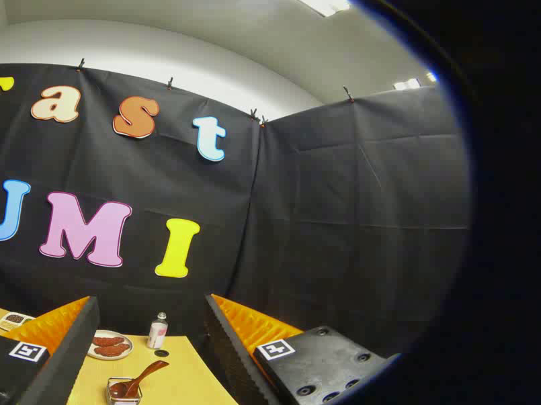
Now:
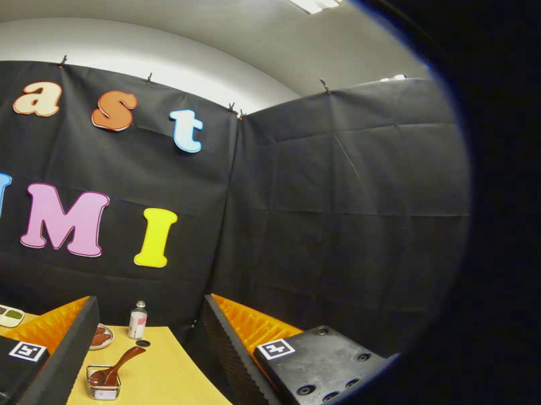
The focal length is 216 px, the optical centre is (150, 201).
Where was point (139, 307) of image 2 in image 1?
[160, 319]
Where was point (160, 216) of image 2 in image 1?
[183, 227]
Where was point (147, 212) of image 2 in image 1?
[170, 223]
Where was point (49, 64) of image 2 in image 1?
[66, 67]
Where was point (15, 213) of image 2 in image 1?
[34, 222]
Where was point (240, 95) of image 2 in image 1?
[262, 102]
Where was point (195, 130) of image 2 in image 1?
[218, 138]
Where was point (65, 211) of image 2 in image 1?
[86, 221]
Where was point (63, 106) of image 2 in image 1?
[83, 111]
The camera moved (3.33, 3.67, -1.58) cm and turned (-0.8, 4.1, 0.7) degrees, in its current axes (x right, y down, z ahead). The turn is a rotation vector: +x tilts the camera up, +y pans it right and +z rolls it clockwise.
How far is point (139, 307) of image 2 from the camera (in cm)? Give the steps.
Match in image 1: (160, 319)
Lens distortion: too large to triangulate
Estimated depth ≈ 68.1 cm
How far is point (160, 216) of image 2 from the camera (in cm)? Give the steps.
Match in image 1: (183, 227)
Lens distortion: small
With the camera's turn undone = (183, 227) rotated by (0.8, -4.1, -0.7) degrees = (168, 223)
Shift in x = 168 − 160 = 8 px, too small to triangulate
Estimated depth ≈ 96.5 cm
